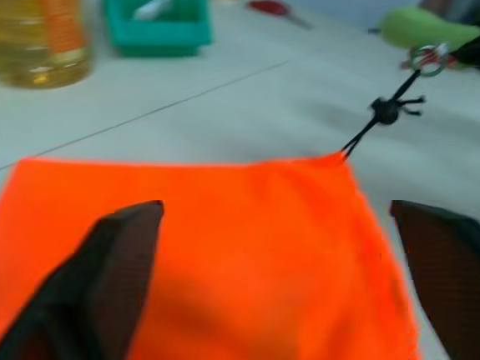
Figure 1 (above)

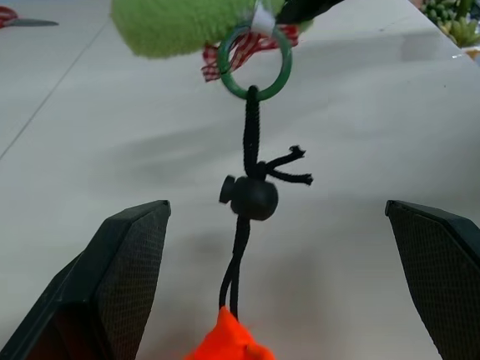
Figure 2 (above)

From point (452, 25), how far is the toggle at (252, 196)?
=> 133.0cm
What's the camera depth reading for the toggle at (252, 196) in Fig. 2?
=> 10.4cm
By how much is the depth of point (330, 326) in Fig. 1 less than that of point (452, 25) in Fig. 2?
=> 93.3cm
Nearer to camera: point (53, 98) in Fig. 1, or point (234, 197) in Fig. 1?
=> Point (234, 197) in Fig. 1
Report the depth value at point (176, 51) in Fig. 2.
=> 11.1cm
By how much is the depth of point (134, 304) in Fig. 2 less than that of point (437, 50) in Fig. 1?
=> 12.7cm
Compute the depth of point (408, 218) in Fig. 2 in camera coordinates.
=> 9.0cm
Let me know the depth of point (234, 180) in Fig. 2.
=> 11.0cm
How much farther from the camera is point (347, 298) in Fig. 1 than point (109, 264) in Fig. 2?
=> 11.2cm
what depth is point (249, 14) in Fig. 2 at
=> 10.8cm
